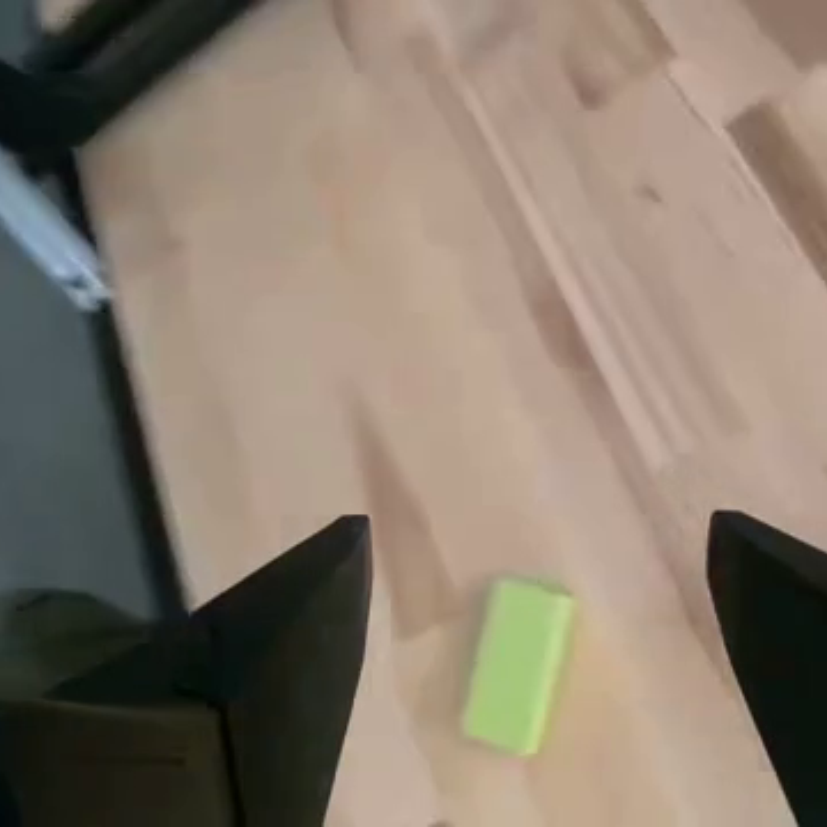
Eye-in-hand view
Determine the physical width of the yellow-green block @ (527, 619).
~3.2 cm
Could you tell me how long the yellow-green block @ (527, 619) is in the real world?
~6.2 cm
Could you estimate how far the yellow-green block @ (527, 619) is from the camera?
~28.2 cm
